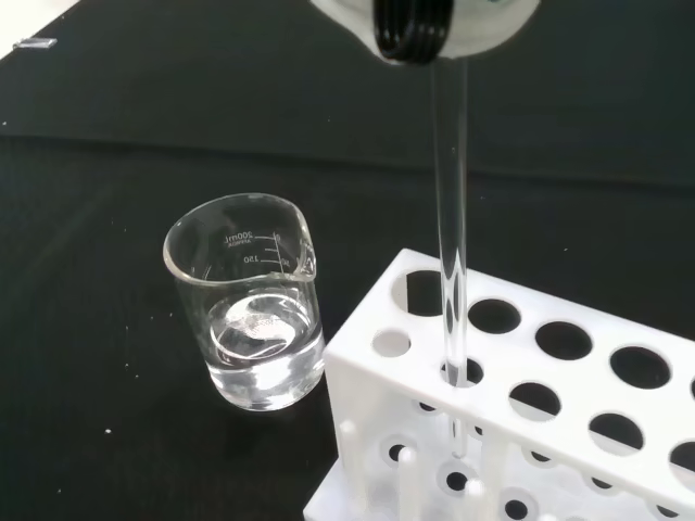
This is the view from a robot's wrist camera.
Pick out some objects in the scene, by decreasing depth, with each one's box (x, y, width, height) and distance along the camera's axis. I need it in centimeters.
clear glass beaker: [164, 193, 161, 217], 36.1 cm
white test tube rack: [304, 250, 391, 271], 23.5 cm

